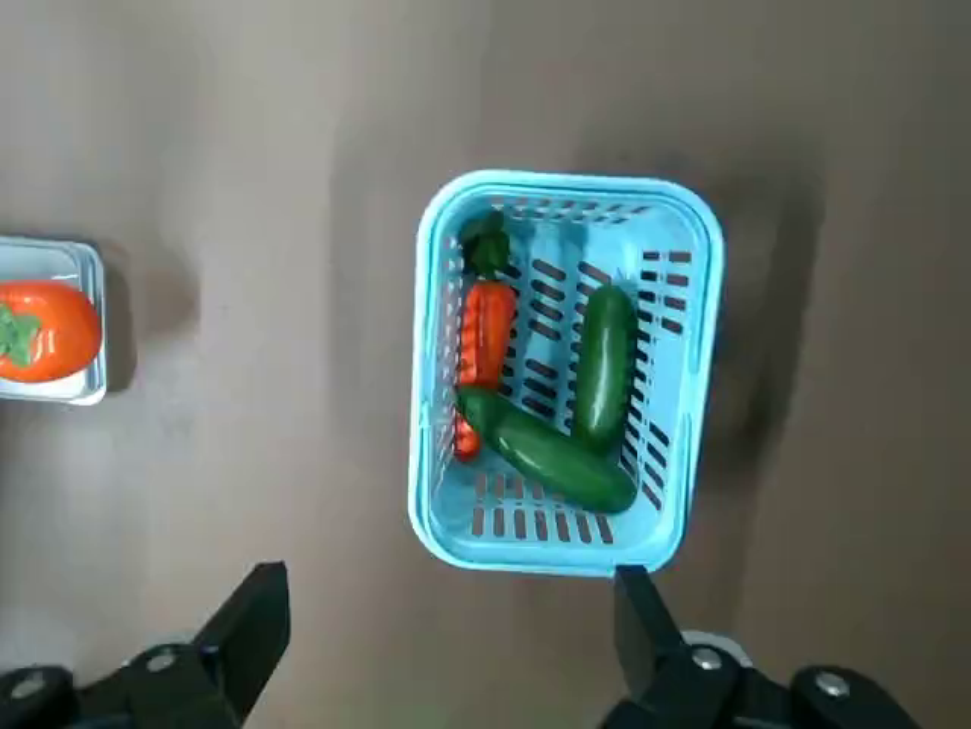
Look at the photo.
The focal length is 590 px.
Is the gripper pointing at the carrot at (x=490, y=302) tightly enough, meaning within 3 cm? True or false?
False
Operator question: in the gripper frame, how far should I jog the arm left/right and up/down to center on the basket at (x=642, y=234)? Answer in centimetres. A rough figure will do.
14 cm to the right, 13 cm up
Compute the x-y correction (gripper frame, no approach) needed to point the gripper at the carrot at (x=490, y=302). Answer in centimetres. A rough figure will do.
1 cm to the right, 7 cm up
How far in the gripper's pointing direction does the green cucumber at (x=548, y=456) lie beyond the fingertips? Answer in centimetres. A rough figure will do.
Approximately 32 cm
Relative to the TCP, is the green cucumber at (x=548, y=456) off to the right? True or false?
True
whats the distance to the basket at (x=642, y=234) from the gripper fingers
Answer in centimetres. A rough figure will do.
Approximately 41 cm
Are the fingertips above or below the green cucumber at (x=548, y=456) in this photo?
Below
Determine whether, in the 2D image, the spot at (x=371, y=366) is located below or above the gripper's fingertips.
Above
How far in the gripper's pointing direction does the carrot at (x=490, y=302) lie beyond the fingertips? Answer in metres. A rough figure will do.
Approximately 0.35 m
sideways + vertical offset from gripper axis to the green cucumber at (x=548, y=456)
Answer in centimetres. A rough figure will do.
6 cm to the right, 6 cm down
